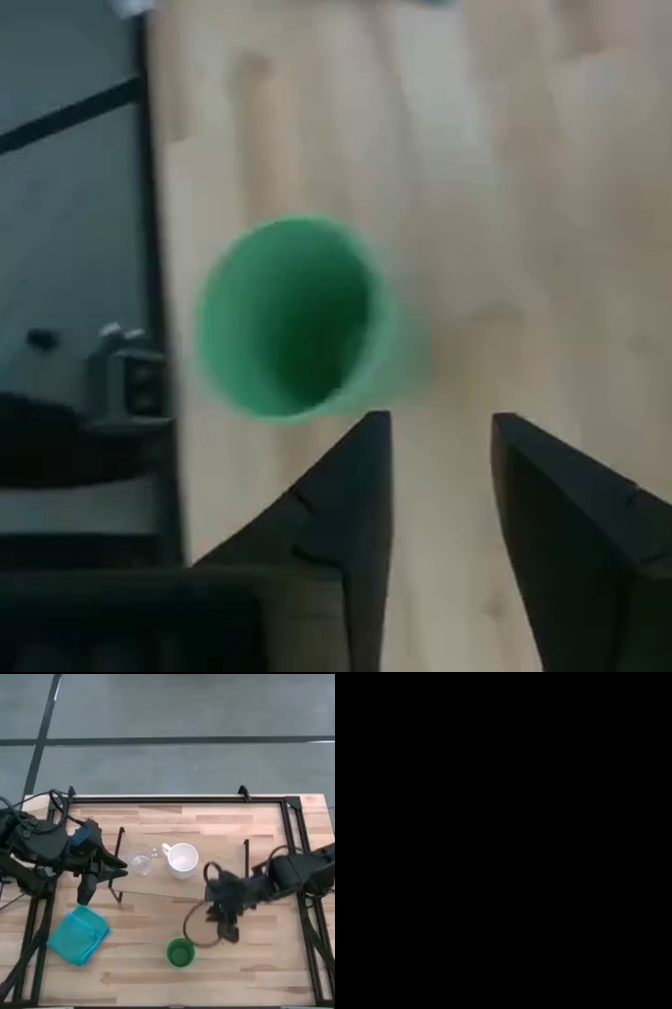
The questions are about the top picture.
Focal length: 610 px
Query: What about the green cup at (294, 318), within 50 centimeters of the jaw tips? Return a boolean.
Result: true
